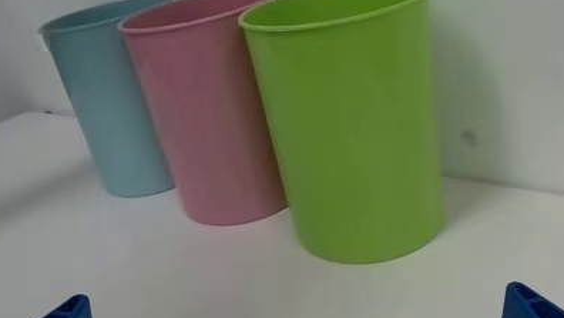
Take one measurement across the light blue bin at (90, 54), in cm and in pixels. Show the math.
Physical size ≈ 24.5 cm
Edges: (105, 4), (108, 189)
Size in pixels = √((108 − 105)² + (189 − 4)²) = 185 px
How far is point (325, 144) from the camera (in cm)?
46.0
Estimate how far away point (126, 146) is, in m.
0.675
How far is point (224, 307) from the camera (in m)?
0.488
